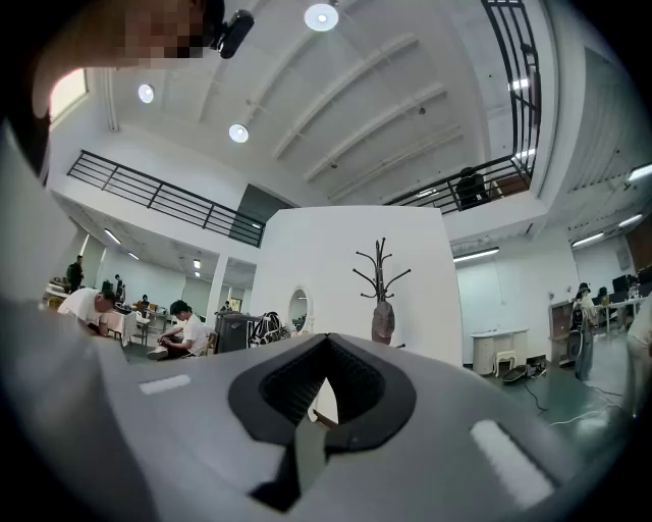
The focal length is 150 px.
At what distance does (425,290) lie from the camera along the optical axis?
98.3cm

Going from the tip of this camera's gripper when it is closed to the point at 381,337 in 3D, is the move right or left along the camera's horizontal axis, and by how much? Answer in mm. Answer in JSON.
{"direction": "right", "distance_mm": 308}

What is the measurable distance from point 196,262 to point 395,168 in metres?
7.48

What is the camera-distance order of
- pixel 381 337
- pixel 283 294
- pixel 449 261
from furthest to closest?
1. pixel 283 294
2. pixel 449 261
3. pixel 381 337

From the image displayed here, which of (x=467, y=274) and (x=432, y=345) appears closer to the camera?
(x=432, y=345)

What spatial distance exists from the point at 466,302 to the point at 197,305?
9.37m

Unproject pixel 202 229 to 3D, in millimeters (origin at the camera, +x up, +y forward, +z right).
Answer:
(746, 3216, -3203)

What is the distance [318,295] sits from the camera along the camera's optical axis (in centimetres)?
180.1

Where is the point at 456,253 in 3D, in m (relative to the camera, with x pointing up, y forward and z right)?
(0.129, 2.733, 2.741)

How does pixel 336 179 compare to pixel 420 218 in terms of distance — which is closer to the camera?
pixel 420 218

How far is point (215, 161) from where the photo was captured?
376.4 centimetres

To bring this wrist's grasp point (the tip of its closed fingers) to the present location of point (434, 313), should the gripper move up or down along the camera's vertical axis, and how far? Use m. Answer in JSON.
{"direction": "down", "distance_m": 0.312}

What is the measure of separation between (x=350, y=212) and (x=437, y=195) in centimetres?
261.1

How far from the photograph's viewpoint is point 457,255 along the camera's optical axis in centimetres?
271.5

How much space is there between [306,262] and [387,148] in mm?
4841

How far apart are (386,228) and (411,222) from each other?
0.24 m

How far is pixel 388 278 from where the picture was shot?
1.22m

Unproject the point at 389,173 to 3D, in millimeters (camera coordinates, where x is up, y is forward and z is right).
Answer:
(3181, 5072, 2263)

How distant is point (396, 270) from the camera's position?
1.19 m

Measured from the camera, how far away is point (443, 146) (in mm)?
3576

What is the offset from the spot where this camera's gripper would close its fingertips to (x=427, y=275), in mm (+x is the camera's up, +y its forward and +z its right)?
(-66, 896, 722)

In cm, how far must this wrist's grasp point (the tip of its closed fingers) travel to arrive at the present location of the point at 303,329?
183.1

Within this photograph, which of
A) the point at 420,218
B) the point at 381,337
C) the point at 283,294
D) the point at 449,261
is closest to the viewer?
the point at 381,337

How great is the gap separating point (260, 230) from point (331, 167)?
3.47m

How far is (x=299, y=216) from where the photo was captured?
2.87m

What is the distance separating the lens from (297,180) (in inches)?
229.00

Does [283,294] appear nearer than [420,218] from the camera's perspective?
No
